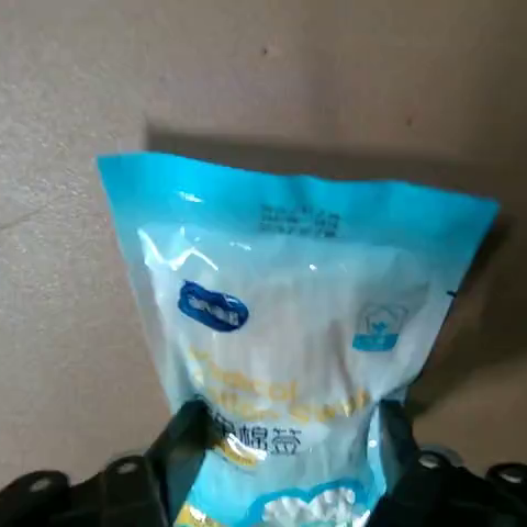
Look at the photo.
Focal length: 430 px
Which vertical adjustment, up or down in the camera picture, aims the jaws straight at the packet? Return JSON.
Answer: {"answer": "up"}
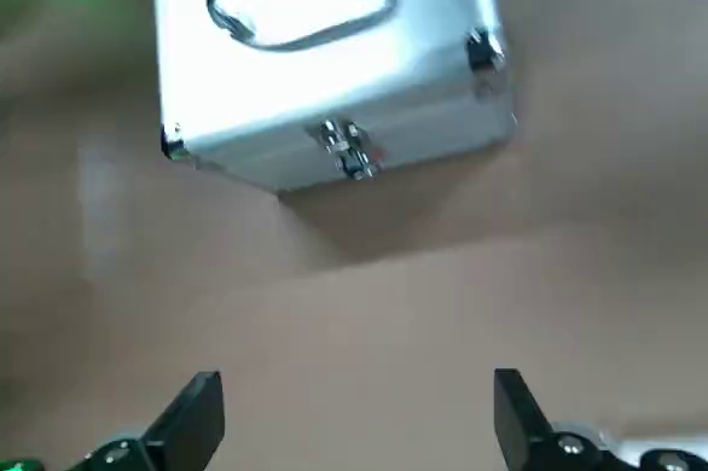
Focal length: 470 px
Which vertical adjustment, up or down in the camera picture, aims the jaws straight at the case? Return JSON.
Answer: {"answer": "up"}
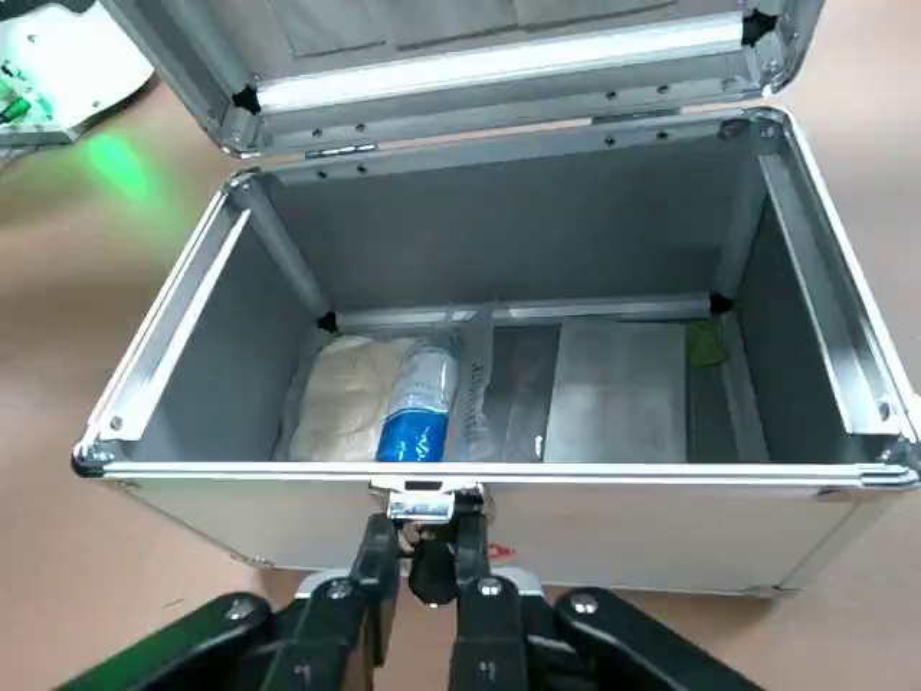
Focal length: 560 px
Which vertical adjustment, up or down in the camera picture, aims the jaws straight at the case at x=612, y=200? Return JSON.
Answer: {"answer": "up"}
